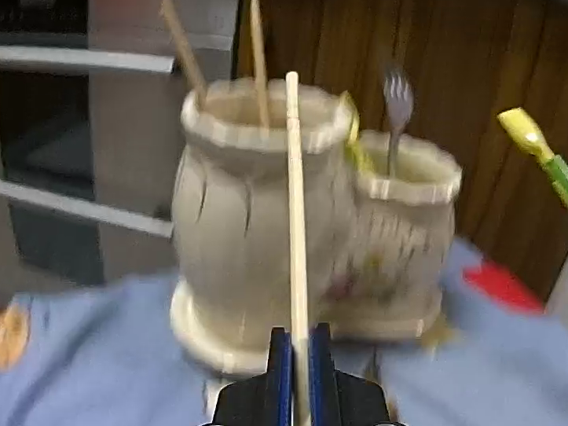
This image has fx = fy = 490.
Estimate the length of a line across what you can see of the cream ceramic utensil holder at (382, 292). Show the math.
Physical size ≈ 13.5 cm
Edge pixels: (375, 340), (411, 138)
Size in the image = √((411 − 375)² + (340 − 138)²) = 205 px
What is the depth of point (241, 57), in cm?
51.7
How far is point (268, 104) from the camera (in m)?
0.262
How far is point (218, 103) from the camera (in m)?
0.253
